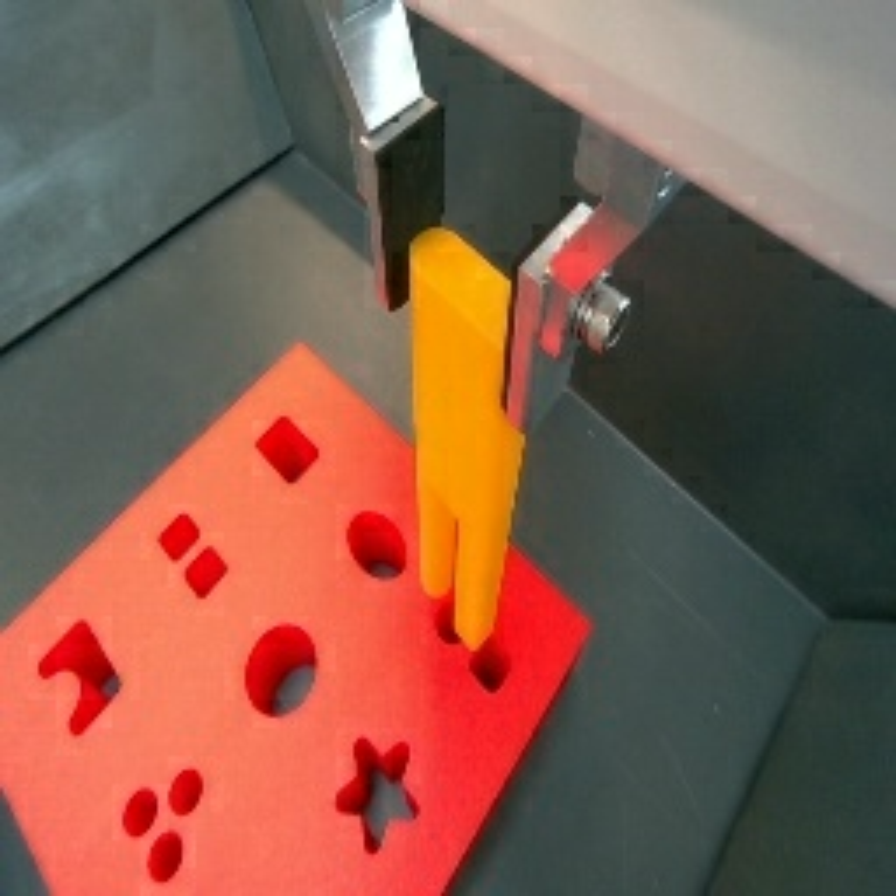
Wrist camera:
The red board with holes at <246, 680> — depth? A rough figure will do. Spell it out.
eleven inches

